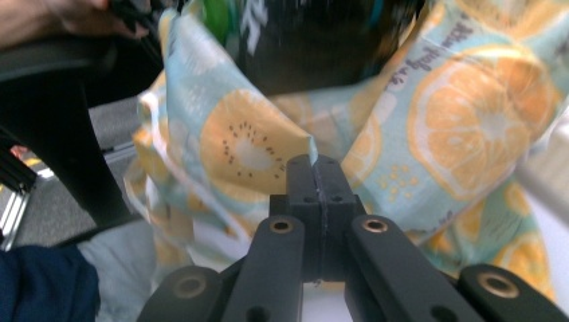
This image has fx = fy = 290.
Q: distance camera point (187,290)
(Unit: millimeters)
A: Approximately 54 mm.
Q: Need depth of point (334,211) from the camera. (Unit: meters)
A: Point (334,211) sits about 0.079 m away.
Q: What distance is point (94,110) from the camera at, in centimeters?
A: I'd estimate 165.0 cm.
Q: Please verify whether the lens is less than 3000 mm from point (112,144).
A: Yes.
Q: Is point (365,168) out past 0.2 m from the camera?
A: No.
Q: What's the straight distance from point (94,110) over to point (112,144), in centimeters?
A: It comes to 39.2 cm.
